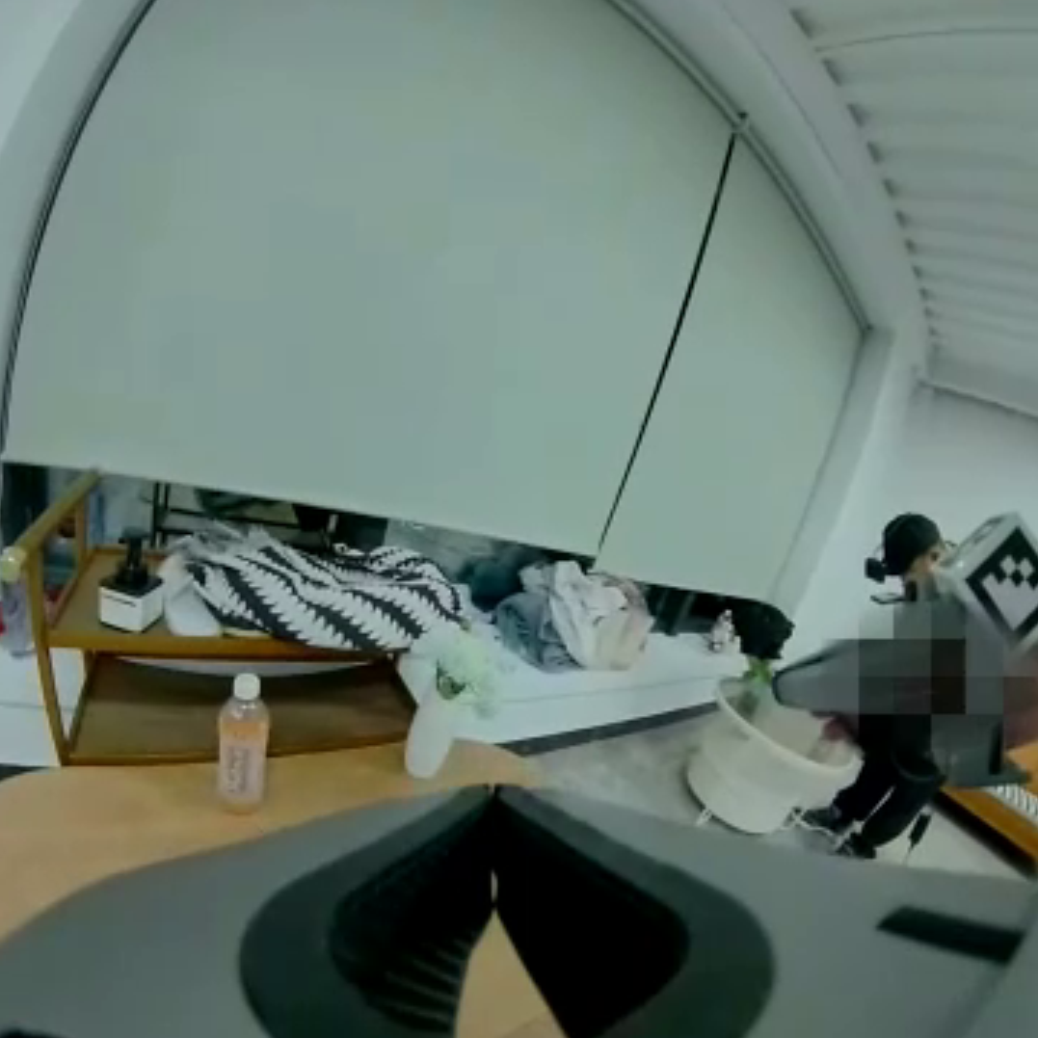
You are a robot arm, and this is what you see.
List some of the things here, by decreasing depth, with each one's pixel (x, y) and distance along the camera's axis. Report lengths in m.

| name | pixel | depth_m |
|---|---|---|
| white roller blind | [724, 475] | 1.864 |
| grey clothes pile | [565, 617] | 1.470 |
| white basket | [753, 773] | 1.406 |
| white vase | [435, 730] | 0.702 |
| black and white blanket | [385, 599] | 0.660 |

